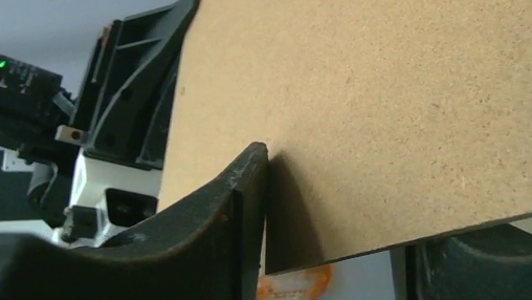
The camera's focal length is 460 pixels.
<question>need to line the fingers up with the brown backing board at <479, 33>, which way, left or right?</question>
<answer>That's right.</answer>
